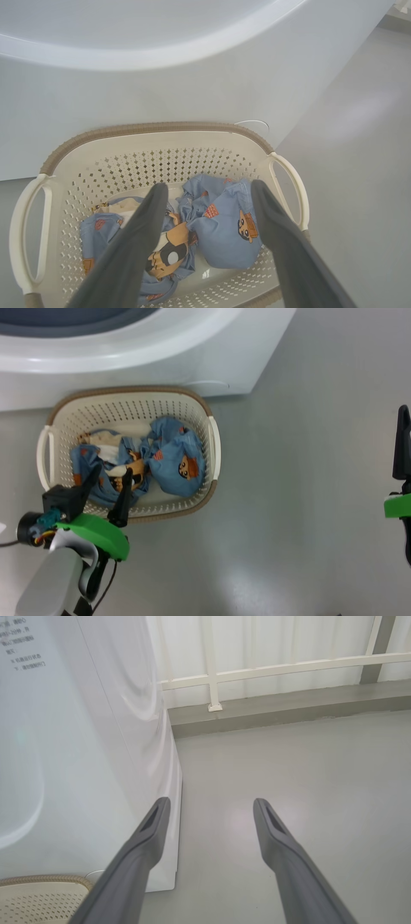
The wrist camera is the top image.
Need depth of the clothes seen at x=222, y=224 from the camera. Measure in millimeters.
276 millimeters
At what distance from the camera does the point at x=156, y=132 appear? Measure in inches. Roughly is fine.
12 inches
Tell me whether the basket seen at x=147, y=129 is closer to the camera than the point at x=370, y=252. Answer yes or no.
yes
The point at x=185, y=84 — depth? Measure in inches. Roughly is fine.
10 inches
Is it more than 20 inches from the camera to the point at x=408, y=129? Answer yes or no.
yes
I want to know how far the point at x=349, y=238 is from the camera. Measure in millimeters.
404 millimeters
